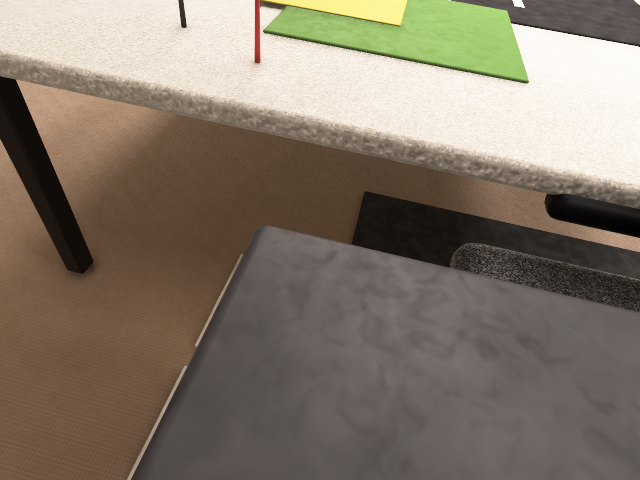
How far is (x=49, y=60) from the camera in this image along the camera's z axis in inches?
28.85

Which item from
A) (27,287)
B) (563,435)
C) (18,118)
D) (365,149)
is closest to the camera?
(563,435)

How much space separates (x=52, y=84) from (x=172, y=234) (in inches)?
29.48

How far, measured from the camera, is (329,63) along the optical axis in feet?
2.769

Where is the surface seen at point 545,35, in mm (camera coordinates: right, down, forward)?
(602, -546, 1112)

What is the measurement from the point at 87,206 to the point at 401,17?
4.009 feet

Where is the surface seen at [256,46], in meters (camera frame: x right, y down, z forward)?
(-0.120, -0.365, 0.786)

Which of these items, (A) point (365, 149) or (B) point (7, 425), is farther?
(B) point (7, 425)

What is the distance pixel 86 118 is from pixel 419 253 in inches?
62.85

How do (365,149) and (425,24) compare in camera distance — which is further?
(425,24)

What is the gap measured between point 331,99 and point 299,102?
0.197ft

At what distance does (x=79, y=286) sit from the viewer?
1263 millimetres

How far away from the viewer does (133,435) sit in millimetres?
986

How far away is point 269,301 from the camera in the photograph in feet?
1.201

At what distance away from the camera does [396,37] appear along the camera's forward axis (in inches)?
37.98

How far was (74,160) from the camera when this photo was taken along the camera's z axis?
168.0cm

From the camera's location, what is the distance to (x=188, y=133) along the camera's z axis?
1.897 meters

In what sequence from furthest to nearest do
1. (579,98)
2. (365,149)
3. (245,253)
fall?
1. (579,98)
2. (365,149)
3. (245,253)

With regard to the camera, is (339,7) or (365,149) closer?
(365,149)

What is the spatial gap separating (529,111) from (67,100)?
2049mm

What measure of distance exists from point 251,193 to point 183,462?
1427 mm

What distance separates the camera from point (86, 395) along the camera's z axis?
1040 millimetres

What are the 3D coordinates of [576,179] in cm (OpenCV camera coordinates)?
(40.0, -9.4, 65.0)
